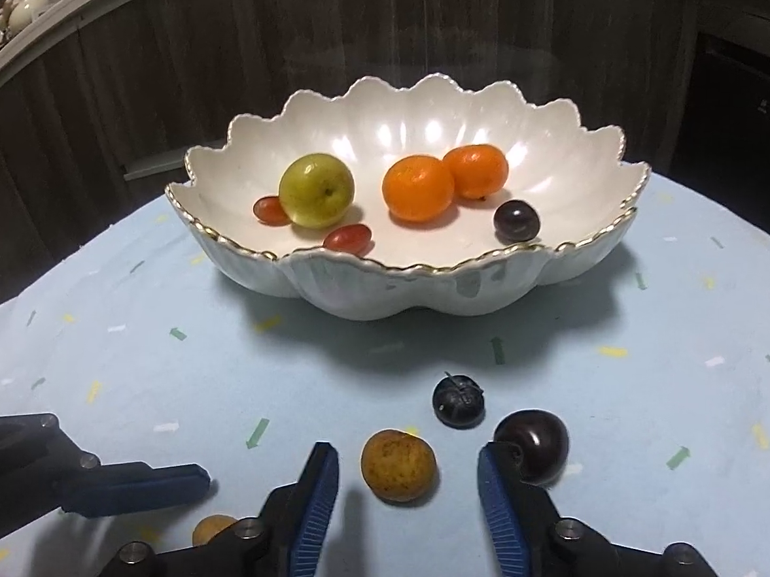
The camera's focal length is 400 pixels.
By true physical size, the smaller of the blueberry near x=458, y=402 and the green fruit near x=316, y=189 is the blueberry.
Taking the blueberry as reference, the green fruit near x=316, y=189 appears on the left side in the photo.
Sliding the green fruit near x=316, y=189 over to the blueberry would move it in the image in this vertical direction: down.
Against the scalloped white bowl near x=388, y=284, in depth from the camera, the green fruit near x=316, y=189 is farther.
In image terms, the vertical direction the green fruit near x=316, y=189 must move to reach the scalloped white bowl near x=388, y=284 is down.
